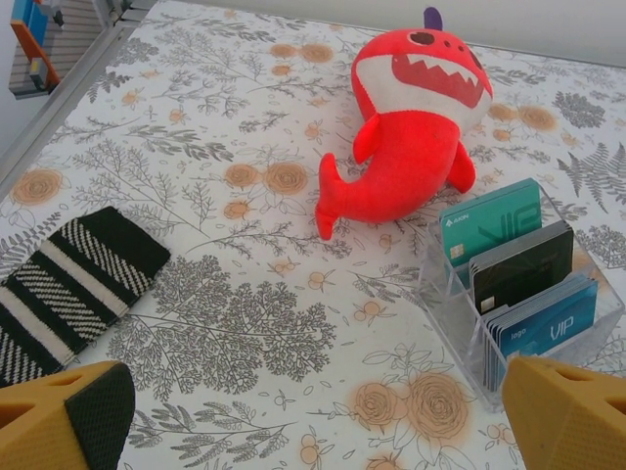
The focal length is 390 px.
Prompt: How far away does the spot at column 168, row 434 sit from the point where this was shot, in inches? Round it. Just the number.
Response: 9

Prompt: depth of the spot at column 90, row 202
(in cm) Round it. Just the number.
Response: 33

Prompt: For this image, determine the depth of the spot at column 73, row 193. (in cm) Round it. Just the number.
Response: 33

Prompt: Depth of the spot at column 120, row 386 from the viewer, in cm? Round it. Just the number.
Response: 9

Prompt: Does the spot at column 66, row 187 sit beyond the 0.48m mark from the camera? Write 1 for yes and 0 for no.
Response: 0

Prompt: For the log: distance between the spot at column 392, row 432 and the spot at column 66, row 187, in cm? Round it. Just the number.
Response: 33

